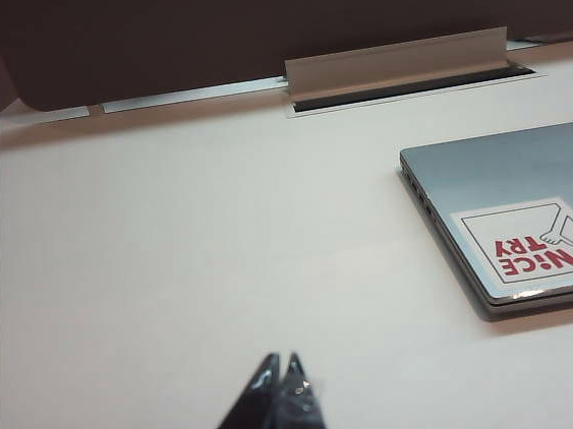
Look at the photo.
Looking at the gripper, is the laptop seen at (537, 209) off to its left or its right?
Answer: right
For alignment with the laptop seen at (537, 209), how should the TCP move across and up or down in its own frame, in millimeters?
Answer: 171 millimeters to the right, 113 millimeters down
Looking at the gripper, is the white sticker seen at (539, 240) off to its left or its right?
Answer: right
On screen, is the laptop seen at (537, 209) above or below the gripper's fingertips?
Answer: above
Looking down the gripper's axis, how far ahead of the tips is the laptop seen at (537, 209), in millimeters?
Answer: 246 millimeters
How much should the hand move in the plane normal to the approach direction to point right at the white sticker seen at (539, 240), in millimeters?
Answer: 158 millimeters to the right, 115 millimeters down
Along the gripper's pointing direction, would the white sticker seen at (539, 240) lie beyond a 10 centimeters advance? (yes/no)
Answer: yes
